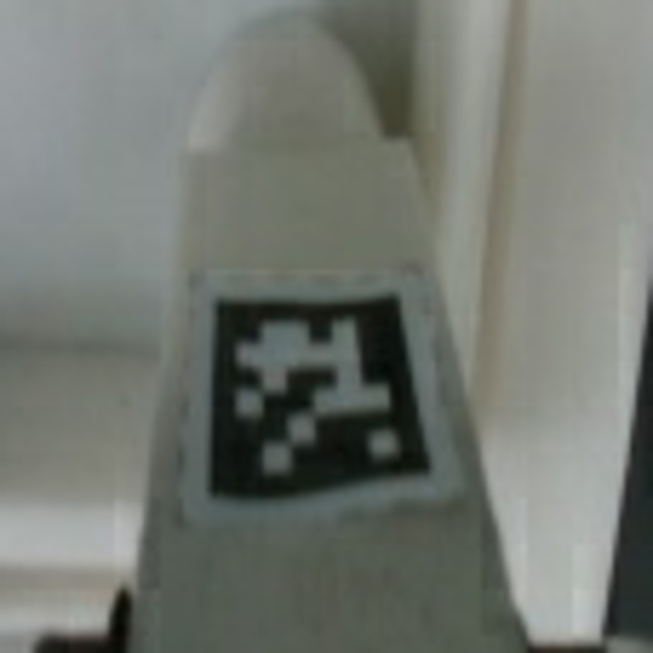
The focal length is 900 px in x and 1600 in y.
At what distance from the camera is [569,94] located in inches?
4.66

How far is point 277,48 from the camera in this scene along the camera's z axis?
13.2 centimetres

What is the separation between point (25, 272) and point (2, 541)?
0.090 feet

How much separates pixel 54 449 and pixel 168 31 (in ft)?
0.131

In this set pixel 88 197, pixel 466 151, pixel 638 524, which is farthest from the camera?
pixel 638 524

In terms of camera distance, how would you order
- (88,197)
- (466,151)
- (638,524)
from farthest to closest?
1. (638,524)
2. (88,197)
3. (466,151)

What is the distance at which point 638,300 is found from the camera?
0.128 metres

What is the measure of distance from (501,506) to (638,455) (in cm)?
4.6

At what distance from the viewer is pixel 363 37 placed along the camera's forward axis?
13.9 cm

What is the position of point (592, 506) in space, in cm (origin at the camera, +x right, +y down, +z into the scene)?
(3.9, 1.5, 13.7)

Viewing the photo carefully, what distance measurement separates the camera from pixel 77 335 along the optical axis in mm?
148

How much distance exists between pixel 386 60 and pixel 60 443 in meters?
0.060

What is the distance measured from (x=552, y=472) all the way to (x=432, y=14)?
0.041 metres

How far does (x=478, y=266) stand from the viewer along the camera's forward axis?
12.4 cm

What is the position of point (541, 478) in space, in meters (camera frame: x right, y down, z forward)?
(0.031, 0.012, 0.135)

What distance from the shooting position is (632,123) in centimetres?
12.0

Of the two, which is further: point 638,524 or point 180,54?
point 638,524

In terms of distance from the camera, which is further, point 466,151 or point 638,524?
point 638,524

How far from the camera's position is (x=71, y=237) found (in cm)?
14.4

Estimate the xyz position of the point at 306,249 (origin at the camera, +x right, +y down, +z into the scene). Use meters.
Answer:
(-0.002, -0.005, 0.094)

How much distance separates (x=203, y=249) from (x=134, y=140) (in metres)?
0.051

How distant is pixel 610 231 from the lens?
12.4cm
